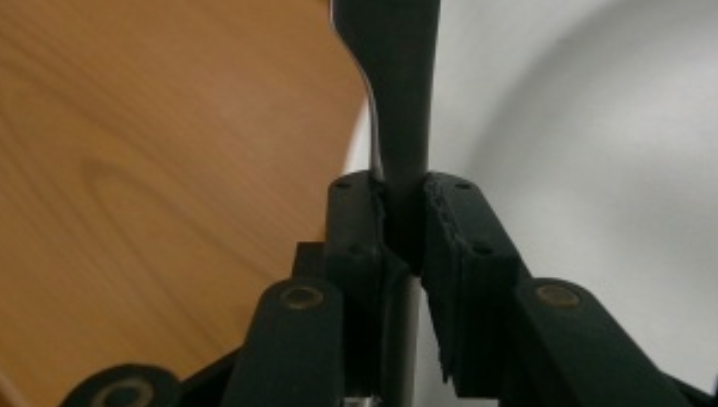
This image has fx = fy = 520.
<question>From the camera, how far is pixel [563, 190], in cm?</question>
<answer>16.0 centimeters</answer>
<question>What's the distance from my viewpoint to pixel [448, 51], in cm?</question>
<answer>15.6 centimeters</answer>
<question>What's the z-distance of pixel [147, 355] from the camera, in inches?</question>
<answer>9.5 inches</answer>
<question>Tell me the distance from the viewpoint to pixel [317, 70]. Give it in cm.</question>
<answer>17.1 centimeters</answer>
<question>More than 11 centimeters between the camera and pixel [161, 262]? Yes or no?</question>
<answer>Yes</answer>
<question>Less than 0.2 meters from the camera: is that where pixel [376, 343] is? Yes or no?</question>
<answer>Yes</answer>
